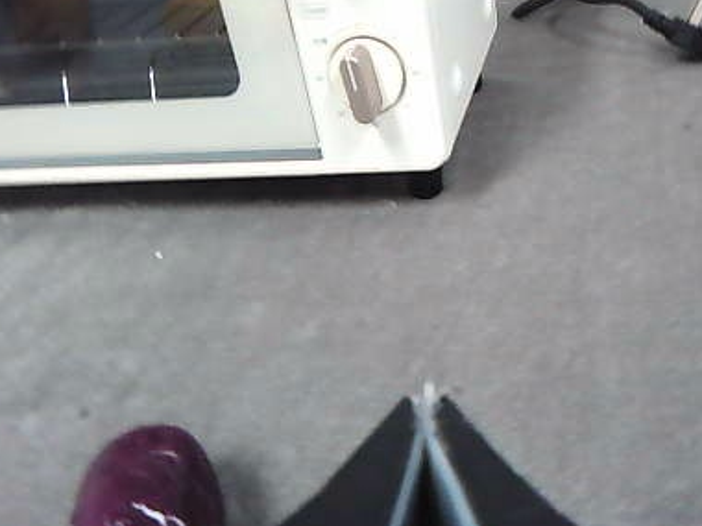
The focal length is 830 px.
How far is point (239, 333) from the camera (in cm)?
36.6
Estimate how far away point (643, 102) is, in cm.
51.8
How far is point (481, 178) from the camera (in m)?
0.460
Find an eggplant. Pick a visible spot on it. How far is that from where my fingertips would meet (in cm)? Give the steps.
Where the fingertips would meet: pixel (428, 416), depth: about 13.4 cm
Eggplant: pixel (150, 501), depth: about 24.3 cm
Forward = object depth - fingertip depth = 24.3 - 13.4 = 10.9 cm
Right of the fingertips: about -8.1 cm
Down from the fingertips: about 4.6 cm
Distance = sqrt(forward^2 + right^2 + down^2) = sqrt(10.9^2 + (-8.1)^2 + 4.6^2) = 14.3 cm
